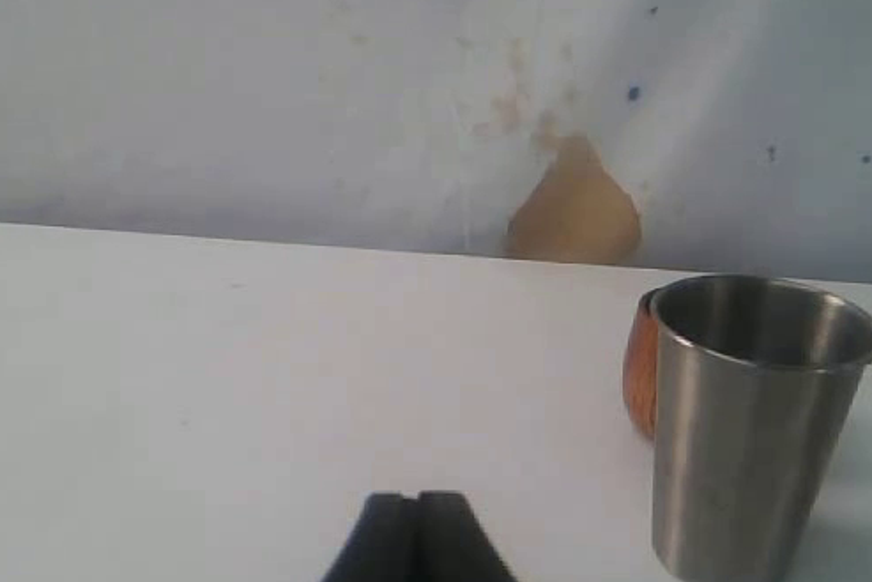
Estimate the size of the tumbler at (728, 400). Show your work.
Actual size ~ 13.3 cm
Edge pixels: (659, 559), (781, 280)
Size in pixels = sqrt((781 - 659)**2 + (559 - 280)**2) = 305 px
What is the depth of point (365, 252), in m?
0.724
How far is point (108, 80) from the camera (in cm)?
72.4
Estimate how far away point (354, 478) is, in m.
0.440
